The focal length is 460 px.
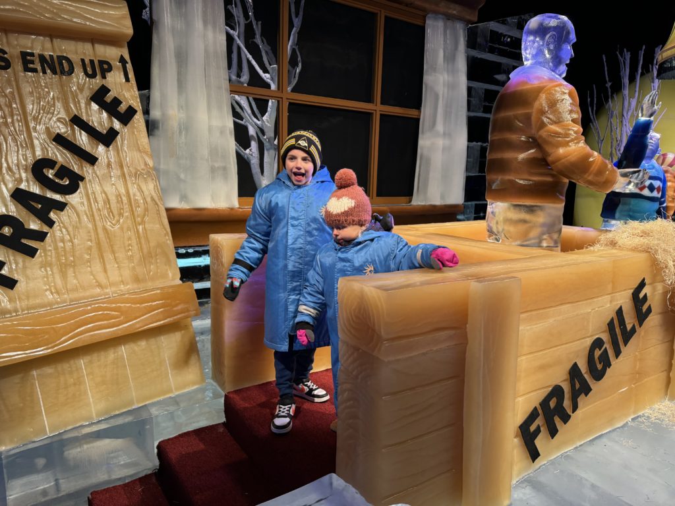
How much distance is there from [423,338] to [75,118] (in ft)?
5.55

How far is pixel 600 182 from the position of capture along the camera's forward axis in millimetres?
1837

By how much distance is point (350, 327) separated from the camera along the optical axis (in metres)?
1.26

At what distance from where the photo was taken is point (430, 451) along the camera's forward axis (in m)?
1.28

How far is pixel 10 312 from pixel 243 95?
2.45m

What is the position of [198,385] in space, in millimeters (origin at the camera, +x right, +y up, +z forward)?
(-656, -622, 2160)

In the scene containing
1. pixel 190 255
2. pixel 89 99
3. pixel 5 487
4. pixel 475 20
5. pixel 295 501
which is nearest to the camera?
pixel 295 501

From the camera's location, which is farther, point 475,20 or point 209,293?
point 475,20

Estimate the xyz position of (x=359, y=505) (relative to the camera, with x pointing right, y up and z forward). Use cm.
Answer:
(4, -47, 85)

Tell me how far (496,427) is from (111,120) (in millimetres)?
1934

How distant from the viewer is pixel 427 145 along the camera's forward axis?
4438mm

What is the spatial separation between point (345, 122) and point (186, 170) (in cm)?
185

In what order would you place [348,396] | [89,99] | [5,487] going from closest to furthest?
[348,396]
[5,487]
[89,99]

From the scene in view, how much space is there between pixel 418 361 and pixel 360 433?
10.0 inches

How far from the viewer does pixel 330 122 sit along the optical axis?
4.45 m

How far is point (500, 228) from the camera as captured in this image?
2.02 m

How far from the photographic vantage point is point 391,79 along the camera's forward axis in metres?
4.57

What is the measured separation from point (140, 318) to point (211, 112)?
1.90 metres

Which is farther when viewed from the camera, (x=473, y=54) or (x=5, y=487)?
(x=473, y=54)

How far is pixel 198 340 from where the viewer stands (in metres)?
2.88

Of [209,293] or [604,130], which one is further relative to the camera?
[604,130]

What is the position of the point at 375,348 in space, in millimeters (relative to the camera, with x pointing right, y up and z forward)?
(97, -245, 1171)

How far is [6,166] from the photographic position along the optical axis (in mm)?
1739
